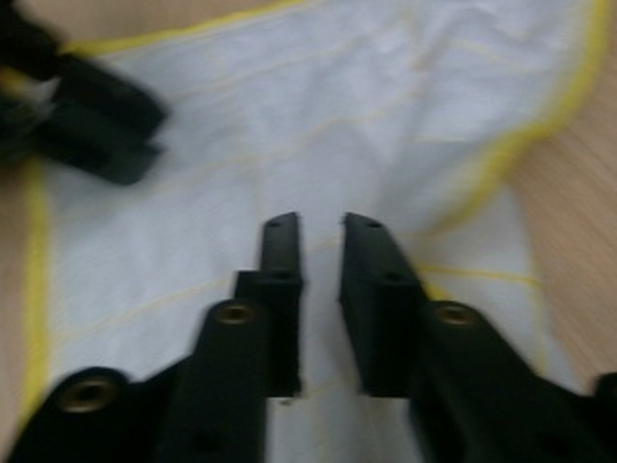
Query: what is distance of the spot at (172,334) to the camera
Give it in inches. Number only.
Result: 5
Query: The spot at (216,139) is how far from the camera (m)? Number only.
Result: 0.18
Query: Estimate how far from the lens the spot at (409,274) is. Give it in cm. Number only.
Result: 8
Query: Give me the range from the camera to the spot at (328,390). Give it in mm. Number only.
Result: 130
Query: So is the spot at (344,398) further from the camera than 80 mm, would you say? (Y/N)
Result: Y
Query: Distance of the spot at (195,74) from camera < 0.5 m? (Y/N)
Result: Y
